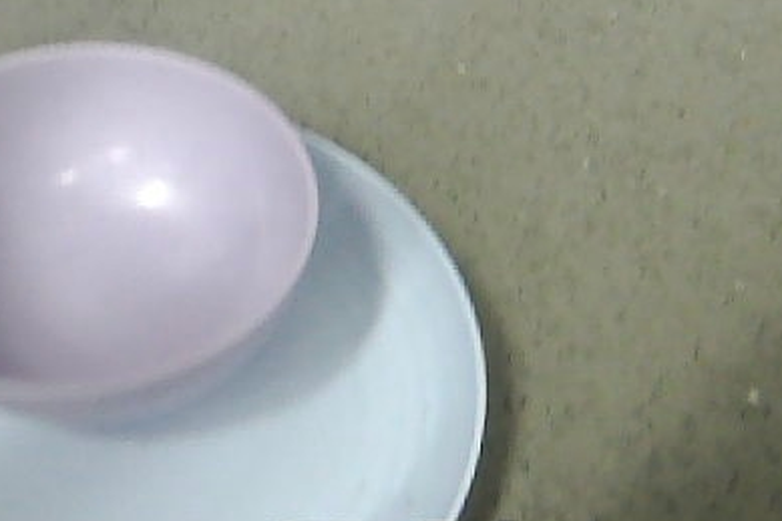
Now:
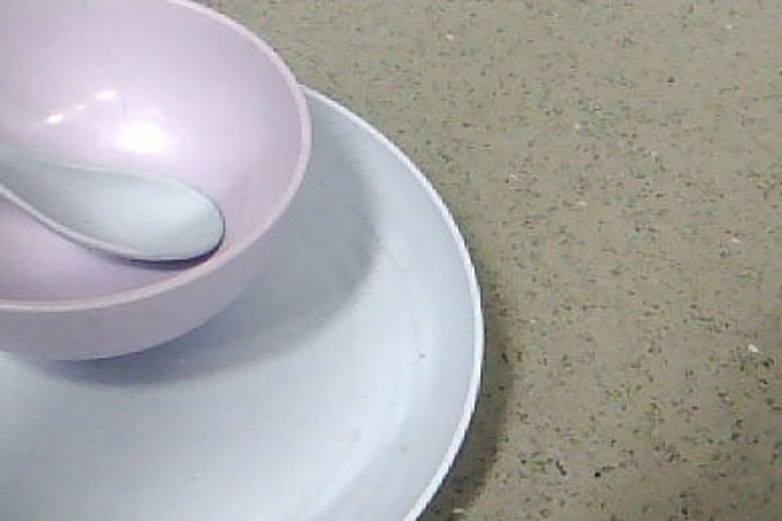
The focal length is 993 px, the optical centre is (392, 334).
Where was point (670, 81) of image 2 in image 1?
[681, 113]
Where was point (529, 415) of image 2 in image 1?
[531, 466]
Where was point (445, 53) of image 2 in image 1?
[456, 85]
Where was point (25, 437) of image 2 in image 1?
[43, 491]
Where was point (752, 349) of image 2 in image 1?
[754, 395]
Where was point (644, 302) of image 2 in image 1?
[647, 348]
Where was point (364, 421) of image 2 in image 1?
[369, 475]
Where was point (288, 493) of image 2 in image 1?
out of view
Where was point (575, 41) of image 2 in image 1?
[587, 71]
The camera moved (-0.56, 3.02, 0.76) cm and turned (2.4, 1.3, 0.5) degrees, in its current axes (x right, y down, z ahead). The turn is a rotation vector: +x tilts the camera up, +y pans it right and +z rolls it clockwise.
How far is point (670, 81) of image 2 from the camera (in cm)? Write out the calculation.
Match in image 1: (681, 113)
Lens distortion: small
Without the rotation = (681, 113) rotated by (-2.4, -1.3, -0.5) degrees = (653, 155)
Shift in y = 155 - 81 = 74 px
Pixels from centre = 155 - 334 = -179 px
Depth = (focal length · move down - pixels from centre · move ahead) / shift = (993 · 3.02 - (-179) · 0.76) / 74 = (2998.86 - (-136.04)) / 74 = 3134.9 / 74 = 42.4 cm
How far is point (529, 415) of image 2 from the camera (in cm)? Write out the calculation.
Match in image 1: (531, 466)
Lens distortion: small
Without the rotation = (531, 466) rotated by (-2.4, -1.3, -0.5) degrees = (510, 507)
Shift in y = 507 - 415 = 92 px
Pixels from centre = 507 - 334 = 173 px
Depth = (focal length · move down - pixels from centre · move ahead) / shift = (993 · 3.02 - 173 · 0.76) / 92 = (2998.86 - 131.48) / 92 = 2867.38 / 92 = 31.2 cm
